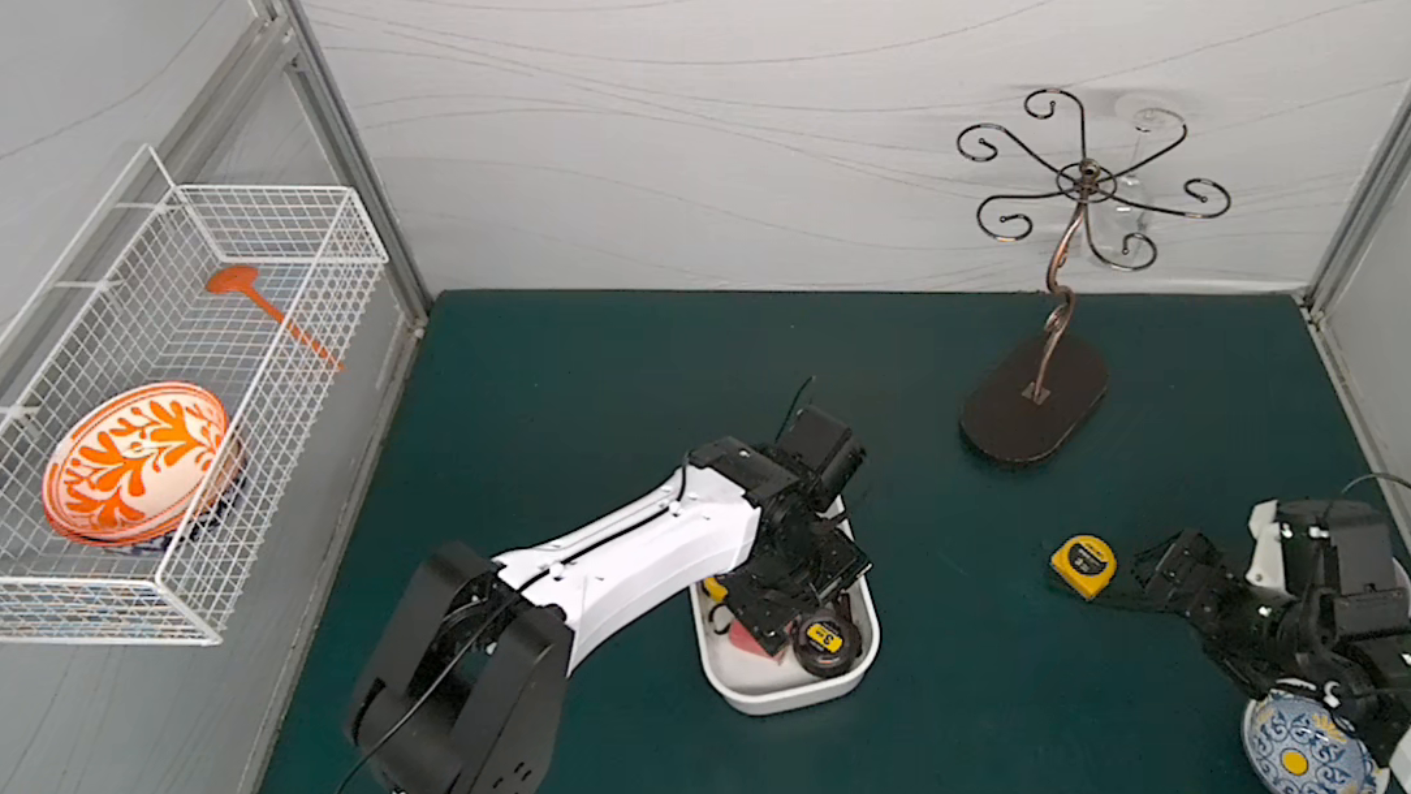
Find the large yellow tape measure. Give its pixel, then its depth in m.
(1083, 561), 0.969 m
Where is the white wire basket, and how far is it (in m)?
(109, 466), 0.640 m
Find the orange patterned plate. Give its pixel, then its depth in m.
(141, 456), 0.650 m
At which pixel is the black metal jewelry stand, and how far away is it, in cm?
(1035, 405), 111.0 cm
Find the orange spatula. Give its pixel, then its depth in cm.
(228, 277), 79.8 cm
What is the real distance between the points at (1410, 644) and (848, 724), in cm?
48.7
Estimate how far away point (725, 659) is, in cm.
91.3
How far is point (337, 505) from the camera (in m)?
1.080
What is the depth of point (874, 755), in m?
0.867
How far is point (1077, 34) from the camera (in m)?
0.989
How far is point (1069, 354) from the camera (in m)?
1.058
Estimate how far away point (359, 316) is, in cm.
77.2
